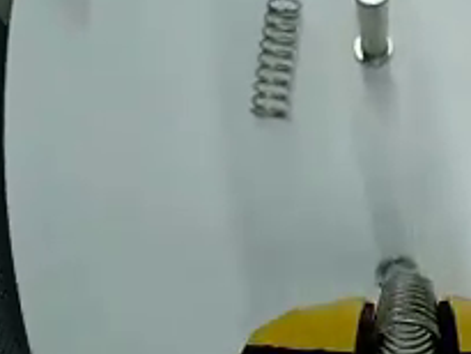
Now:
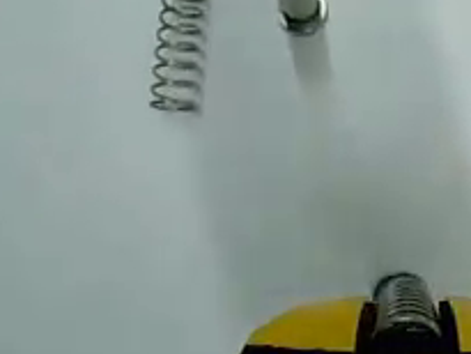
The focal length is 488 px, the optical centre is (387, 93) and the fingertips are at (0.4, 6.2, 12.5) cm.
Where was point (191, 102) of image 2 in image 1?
[283, 112]
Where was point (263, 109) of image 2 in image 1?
[339, 123]
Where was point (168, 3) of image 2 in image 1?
[268, 33]
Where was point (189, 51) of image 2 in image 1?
[284, 72]
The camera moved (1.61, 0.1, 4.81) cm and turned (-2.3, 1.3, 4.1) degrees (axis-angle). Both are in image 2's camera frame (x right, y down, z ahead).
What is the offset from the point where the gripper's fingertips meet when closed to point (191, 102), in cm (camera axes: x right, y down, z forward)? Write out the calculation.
In image 1: (283, 112)
Lens distortion: too large to triangulate
Depth by eye ~ 15.2 cm
Right of the camera ~ -6.5 cm
Down from the camera ~ 0.3 cm
Offset = (right, down, depth) - fingertips = (-6.5, 0.3, 15.2) - (0.4, 6.2, 12.5) = (-6.9, -5.9, 2.7) cm
Would closing now pinch that exact spot? no
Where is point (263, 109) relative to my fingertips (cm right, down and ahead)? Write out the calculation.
In image 1: (339, 123)
Lens distortion: small
Without the rotation = (339, 123) rotated by (2.3, -1.3, -4.1) degrees = (329, 107)
Disparity in x = 329 - 263 = 66 px
Pixels from centre = 329 - 387 = -58 px
Depth = (focal length * move right - pixels from centre * move ahead) / disparity = (488 * 1.61 - (-58) * 4.81) / 66 = (785.68 - (-278.98)) / 66 = 1064.66 / 66 = 16.1 cm
Right of the camera = (x - centre x) * depth / focal length = (263 - 387) * 16.1 / 488 = -4.1 cm
Down from the camera = (y - centre y) * depth / focal length = (109 - 93) * 16.1 / 488 = 0.5 cm
Offset = (right, down, depth) - fingertips = (-4.1, 0.5, 16.1) - (0.4, 6.2, 12.5) = (-4.5, -5.7, 3.6) cm
Would closing now pinch that exact spot? no
